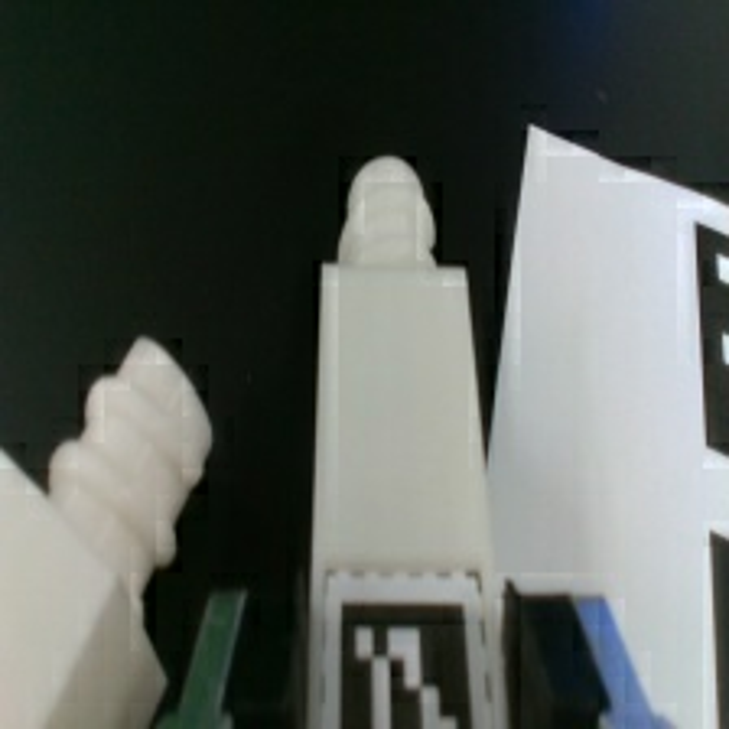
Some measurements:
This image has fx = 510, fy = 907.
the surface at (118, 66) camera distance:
6.7 in
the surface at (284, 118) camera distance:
6.6 in
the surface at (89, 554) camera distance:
3.4 in
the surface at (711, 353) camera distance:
5.6 in
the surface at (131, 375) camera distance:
4.0 in
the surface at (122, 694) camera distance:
3.4 in
